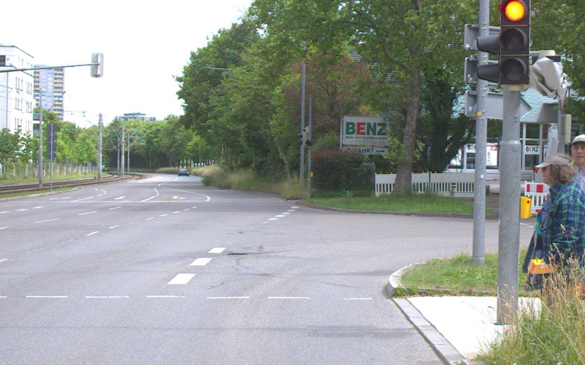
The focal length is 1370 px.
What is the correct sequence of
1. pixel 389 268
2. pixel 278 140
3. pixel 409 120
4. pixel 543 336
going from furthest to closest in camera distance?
pixel 278 140, pixel 409 120, pixel 389 268, pixel 543 336

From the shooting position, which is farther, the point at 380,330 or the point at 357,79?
the point at 357,79

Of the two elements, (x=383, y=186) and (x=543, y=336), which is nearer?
(x=543, y=336)

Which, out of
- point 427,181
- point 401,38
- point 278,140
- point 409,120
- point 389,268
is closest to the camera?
point 389,268

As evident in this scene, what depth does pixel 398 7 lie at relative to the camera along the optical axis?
4768 cm

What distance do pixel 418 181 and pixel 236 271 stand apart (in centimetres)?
3193

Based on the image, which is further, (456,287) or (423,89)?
(423,89)

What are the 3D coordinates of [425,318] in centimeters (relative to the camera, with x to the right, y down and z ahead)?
(136, 137, 1392)

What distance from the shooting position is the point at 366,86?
5414 cm

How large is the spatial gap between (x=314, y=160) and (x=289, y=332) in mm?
49556

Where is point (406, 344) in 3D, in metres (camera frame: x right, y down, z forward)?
(1.01, 1.43, 12.10)

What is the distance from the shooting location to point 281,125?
69.0m

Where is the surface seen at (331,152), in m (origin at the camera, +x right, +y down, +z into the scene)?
(1.64, -1.29, 58.47)

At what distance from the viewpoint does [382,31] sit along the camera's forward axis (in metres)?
56.1

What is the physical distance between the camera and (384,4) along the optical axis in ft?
163

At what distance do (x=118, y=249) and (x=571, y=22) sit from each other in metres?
22.4

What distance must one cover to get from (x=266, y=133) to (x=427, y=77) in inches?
1104

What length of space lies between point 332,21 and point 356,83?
525 inches

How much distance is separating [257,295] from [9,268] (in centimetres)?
536

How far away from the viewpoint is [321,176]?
56.1 meters

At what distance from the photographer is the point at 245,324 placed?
536 inches

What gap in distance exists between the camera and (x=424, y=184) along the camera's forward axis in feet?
168

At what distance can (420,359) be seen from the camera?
11.2 meters
